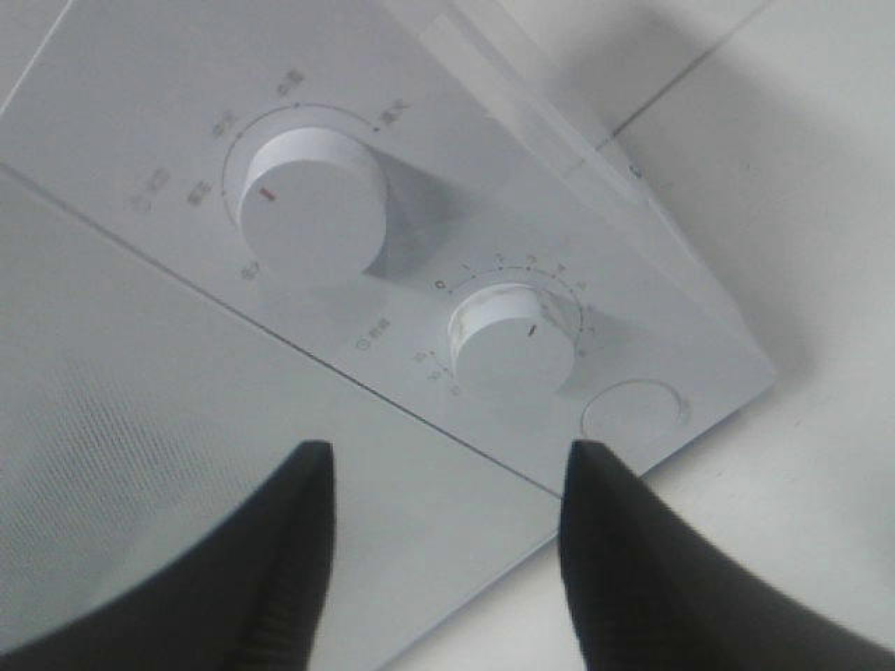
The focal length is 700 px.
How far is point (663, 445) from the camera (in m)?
0.255
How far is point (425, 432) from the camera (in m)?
0.243
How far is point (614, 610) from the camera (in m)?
0.094
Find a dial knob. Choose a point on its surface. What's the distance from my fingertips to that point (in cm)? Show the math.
Where the fingertips would meet: at (449, 491), depth ≈ 12.0 cm
Dial knob: at (315, 192), depth ≈ 17.2 cm
Forward = object depth − fingertip depth = 17.2 − 12.0 = 5.2 cm
Right of the fingertips ≈ -3.3 cm
Down from the fingertips ≈ -6.0 cm
Total distance = √(forward² + right² + down²) = √(5.2² + (-3.3)² + (-6.0)²) = 8.6 cm
